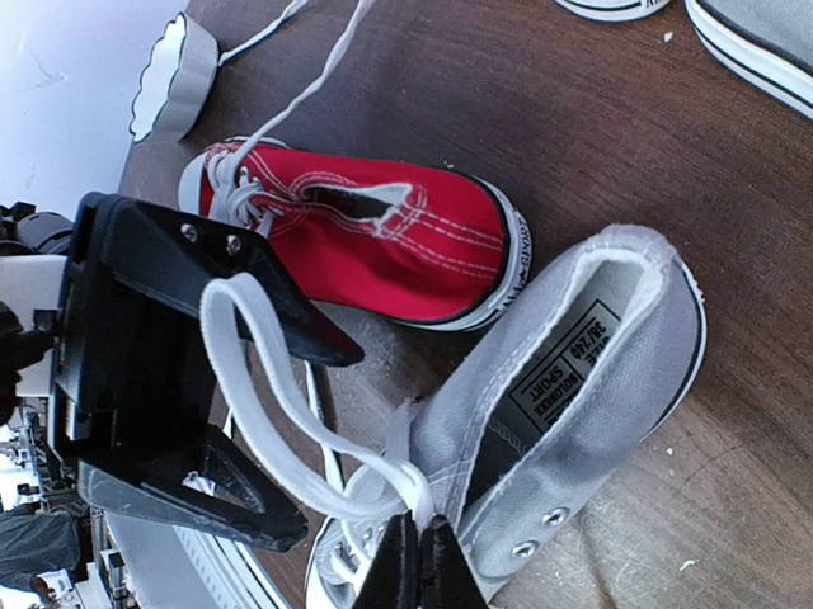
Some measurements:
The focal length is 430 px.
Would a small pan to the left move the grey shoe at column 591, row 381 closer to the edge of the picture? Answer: yes
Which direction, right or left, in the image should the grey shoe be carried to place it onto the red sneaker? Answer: left
